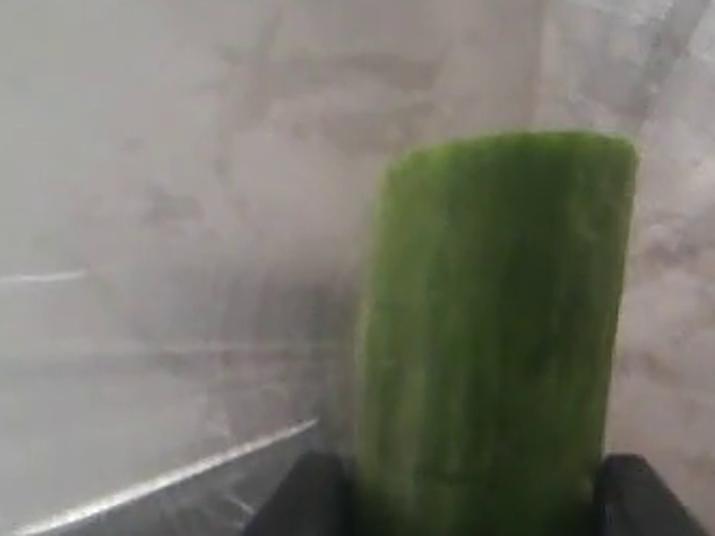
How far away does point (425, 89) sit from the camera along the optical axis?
0.463ft

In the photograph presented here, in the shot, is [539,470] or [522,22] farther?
[522,22]

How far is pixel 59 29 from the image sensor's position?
0.469 ft

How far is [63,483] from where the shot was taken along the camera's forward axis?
142mm

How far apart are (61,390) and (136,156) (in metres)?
0.03

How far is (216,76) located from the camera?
142 mm

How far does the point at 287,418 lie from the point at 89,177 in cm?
4.1

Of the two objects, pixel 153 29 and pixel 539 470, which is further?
pixel 153 29

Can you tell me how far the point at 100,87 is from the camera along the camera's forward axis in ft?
0.47

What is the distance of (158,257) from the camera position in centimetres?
14.3

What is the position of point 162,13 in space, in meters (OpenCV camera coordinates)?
(-0.026, -0.034, 0.143)

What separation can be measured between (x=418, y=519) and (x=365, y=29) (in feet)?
0.23

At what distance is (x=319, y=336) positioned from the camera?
0.456 ft

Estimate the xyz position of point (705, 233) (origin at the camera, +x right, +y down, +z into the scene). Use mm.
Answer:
(50, -5, 150)

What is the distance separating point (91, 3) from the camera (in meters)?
0.14

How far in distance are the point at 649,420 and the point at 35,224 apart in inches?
3.46

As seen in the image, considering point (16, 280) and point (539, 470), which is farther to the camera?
point (16, 280)

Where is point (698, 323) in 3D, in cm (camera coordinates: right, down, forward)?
(4.9, 0.8, 15.0)

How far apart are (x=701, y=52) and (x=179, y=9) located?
0.07 meters

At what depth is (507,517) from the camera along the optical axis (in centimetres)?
9.9

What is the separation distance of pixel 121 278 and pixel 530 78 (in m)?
0.06
